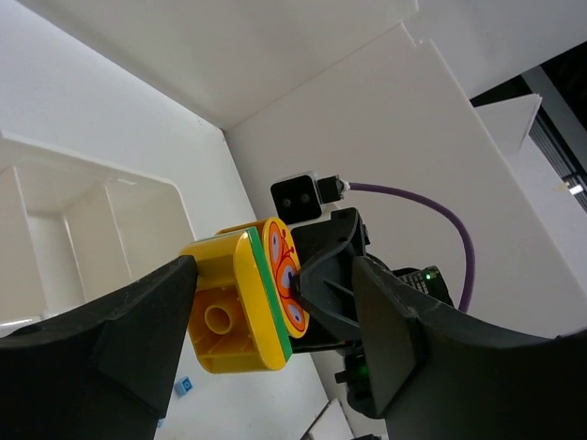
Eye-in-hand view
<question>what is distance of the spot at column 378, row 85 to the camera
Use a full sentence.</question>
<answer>Relative to the camera, the spot at column 378, row 85 sits at a depth of 865 mm.</answer>
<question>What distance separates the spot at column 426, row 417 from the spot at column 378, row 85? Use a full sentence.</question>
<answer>The spot at column 378, row 85 lies at a distance from the spot at column 426, row 417 of about 886 mm.</answer>
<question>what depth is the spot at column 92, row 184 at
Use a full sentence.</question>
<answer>The z-distance from the camera to the spot at column 92, row 184 is 359 mm.</answer>
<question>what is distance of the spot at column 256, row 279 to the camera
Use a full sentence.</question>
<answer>The camera sees the spot at column 256, row 279 at a depth of 157 mm.</answer>
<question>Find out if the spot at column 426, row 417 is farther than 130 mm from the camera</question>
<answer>no</answer>
